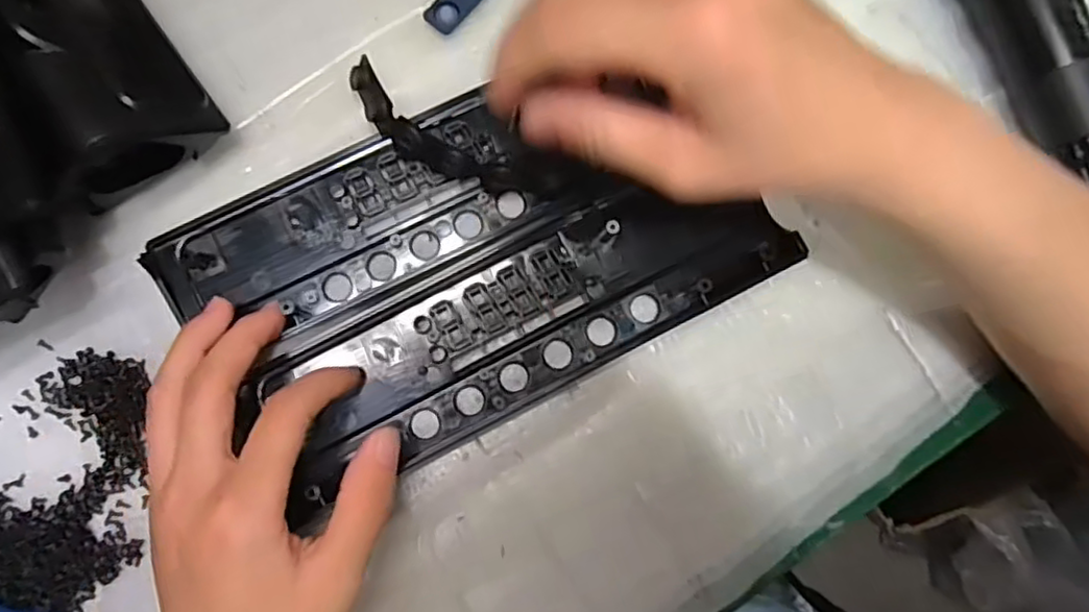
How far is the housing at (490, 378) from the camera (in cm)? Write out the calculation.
Endpoints: (288, 512), (795, 232)
Physical span ~ 25.4 cm
Span in pixels = sqrt((795 - 288)**2 + (512 - 232)**2) = 579 px
Focal length ~ 680 px
Depth = focal length * physical span / span in pixels = 680 * 25.4 / 579 = 29.8 cm
